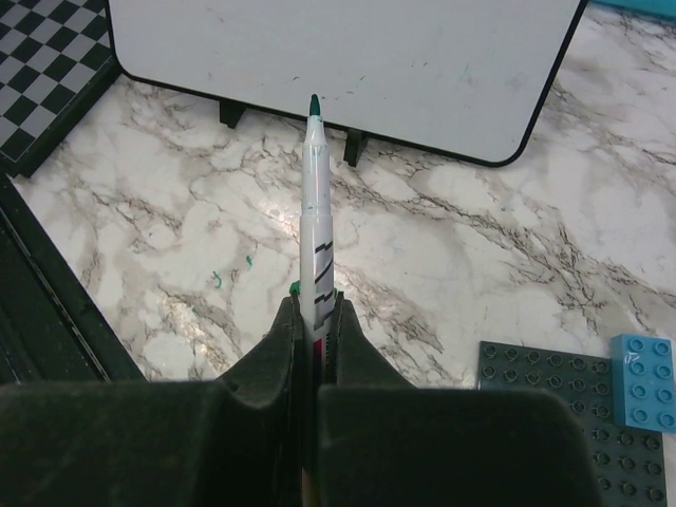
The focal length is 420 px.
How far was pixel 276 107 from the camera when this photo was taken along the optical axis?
15.96 inches

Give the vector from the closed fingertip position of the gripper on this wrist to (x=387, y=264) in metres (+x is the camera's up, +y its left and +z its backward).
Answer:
(0.012, -0.048, -0.229)

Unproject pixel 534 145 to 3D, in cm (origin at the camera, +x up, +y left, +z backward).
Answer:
(10.6, -18.6, -39.4)

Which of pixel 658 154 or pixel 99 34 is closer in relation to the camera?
pixel 658 154

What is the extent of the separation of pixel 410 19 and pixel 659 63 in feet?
0.874

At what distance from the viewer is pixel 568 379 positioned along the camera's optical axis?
314mm

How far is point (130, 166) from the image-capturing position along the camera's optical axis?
46.9 centimetres

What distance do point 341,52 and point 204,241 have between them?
222 millimetres

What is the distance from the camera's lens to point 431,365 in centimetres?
34.2

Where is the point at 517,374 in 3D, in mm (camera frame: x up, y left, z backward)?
(-92, -137, -320)

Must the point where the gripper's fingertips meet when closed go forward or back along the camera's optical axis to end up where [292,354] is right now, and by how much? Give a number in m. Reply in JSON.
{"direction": "back", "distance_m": 0.056}

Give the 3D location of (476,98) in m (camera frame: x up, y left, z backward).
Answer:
(0.134, -0.116, -0.352)

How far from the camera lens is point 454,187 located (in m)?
0.393

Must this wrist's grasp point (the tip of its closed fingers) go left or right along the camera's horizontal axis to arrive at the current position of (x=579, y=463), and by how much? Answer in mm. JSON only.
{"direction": "right", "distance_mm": 25}

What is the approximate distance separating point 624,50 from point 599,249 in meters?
0.221

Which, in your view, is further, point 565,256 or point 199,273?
point 199,273

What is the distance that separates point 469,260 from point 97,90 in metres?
0.479

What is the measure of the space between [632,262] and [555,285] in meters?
0.066

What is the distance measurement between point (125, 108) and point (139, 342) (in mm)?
292

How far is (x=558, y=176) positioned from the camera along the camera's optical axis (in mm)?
379

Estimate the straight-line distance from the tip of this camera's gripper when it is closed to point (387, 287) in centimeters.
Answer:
22.7

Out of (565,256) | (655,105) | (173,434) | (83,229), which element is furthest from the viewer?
(83,229)

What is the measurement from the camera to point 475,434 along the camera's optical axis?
3.3cm

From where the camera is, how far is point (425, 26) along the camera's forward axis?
1.081ft

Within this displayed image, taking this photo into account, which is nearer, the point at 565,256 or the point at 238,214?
the point at 565,256

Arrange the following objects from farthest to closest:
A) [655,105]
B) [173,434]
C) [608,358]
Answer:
[655,105] > [608,358] > [173,434]

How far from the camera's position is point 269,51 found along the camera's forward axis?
375mm
